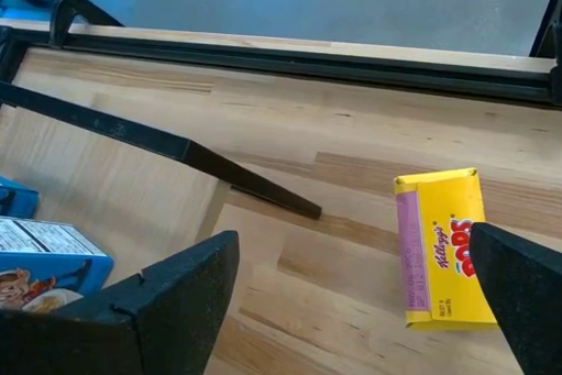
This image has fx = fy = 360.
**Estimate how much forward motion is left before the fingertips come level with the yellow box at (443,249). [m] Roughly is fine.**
0.04 m

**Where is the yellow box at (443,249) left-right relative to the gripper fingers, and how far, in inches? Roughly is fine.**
right 2 in

